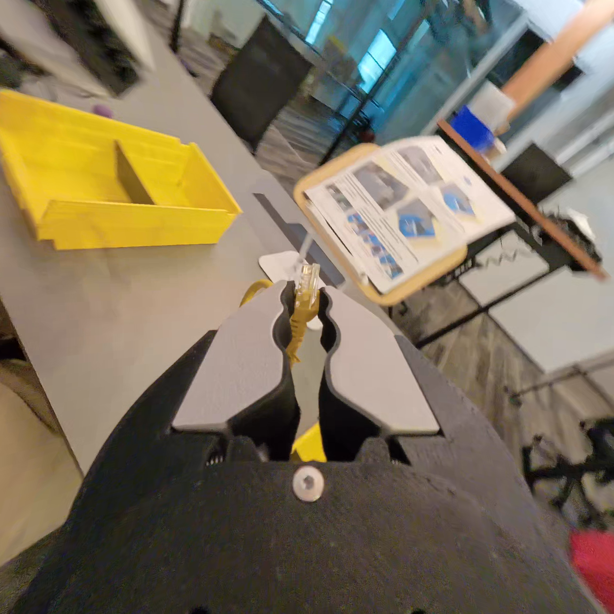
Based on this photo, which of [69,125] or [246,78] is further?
[246,78]

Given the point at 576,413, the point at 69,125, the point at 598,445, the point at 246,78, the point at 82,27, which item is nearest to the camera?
the point at 82,27

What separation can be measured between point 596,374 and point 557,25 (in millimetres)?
5152

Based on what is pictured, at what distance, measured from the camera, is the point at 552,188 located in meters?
1.413

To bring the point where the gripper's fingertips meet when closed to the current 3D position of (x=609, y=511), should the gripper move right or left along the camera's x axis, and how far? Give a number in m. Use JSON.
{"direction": "right", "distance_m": 2.701}

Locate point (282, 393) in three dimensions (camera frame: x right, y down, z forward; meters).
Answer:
(-0.007, 0.024, 0.071)

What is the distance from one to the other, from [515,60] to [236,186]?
458.4 cm

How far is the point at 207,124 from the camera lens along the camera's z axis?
89.7 cm

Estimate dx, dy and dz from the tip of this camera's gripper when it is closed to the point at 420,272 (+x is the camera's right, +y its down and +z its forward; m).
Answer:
(0.221, -0.058, 0.361)

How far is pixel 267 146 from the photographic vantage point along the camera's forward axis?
9.765ft

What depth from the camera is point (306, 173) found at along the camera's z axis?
3192 millimetres

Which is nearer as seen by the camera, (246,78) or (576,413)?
(246,78)

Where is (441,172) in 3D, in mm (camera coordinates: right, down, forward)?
(305, -305, 585)

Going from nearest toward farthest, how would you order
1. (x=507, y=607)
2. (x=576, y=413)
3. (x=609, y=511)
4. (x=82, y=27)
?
1. (x=507, y=607)
2. (x=82, y=27)
3. (x=609, y=511)
4. (x=576, y=413)

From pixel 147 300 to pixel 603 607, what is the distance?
3.101 meters

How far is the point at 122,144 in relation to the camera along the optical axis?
1.560 feet

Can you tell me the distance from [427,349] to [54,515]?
2511 mm

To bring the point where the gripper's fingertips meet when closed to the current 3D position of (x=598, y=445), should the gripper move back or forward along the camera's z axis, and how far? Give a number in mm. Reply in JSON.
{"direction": "forward", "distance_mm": 1846}

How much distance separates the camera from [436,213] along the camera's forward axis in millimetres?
533

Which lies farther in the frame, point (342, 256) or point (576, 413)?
point (576, 413)

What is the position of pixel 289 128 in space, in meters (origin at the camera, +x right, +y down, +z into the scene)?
(-0.263, -2.693, 3.884)

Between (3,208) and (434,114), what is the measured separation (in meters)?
5.555

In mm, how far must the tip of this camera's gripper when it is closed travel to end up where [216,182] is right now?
509

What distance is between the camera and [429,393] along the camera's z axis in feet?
0.236

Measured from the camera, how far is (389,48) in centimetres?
471.4

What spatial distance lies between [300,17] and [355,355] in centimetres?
663.0

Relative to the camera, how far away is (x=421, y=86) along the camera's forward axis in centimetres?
432.4
